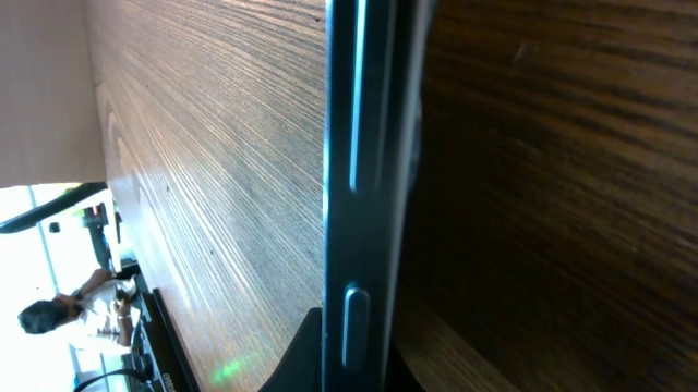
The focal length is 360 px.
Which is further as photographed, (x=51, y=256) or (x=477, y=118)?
(x=51, y=256)

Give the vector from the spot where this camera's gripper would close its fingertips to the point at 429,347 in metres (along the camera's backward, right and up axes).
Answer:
(-0.005, 0.024, -0.009)

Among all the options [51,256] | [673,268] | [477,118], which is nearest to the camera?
[673,268]

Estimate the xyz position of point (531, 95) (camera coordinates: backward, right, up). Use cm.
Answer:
(-6.8, 3.6, 1.9)

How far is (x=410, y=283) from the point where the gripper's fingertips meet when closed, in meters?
0.02

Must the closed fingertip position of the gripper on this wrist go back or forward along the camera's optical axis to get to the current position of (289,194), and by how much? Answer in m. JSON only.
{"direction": "forward", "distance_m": 0.053}

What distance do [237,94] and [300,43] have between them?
0.195 ft

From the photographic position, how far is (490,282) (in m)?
0.08

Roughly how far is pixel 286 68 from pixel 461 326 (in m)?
0.11

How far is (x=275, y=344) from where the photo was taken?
184mm

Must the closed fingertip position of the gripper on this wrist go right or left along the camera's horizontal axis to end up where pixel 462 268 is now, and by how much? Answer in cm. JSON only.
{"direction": "right", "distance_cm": 2.9}

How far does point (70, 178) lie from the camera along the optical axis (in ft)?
2.22

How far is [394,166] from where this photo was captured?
0.166ft

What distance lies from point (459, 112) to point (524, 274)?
3.9 centimetres

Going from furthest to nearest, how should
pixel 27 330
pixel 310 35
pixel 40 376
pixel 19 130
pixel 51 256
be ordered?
1. pixel 40 376
2. pixel 51 256
3. pixel 27 330
4. pixel 19 130
5. pixel 310 35

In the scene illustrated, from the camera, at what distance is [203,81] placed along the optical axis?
20.4cm

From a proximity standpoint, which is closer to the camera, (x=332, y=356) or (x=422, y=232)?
(x=332, y=356)

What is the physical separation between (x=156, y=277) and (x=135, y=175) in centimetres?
12.9

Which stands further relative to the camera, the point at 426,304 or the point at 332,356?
the point at 426,304

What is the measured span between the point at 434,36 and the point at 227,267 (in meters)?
0.19

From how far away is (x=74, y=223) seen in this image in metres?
1.93

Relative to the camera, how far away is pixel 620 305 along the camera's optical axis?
0.205 ft

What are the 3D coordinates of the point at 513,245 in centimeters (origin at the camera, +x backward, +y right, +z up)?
(-7.6, 3.6, -1.1)

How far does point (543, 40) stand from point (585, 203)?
1.23 inches

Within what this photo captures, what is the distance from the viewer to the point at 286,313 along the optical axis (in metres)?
0.17

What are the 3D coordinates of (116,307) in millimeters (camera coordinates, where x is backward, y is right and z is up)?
(-2283, -1494, -734)

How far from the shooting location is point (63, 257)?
236.0 centimetres
